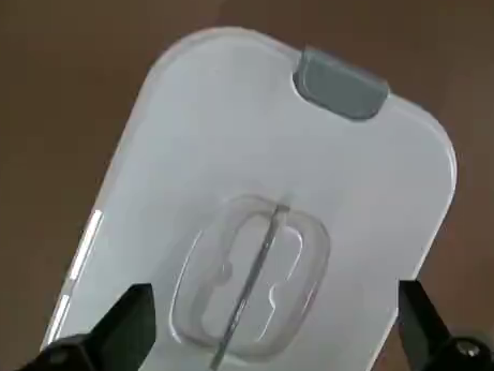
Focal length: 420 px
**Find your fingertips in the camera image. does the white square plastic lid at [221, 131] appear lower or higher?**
The white square plastic lid at [221, 131] is higher in the camera image.

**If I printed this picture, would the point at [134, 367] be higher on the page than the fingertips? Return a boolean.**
False.

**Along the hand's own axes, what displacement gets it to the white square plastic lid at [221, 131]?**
The gripper should go 5 centimetres left, 4 centimetres up and 13 centimetres forward.

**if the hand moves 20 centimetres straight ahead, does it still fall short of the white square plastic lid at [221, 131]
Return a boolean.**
False

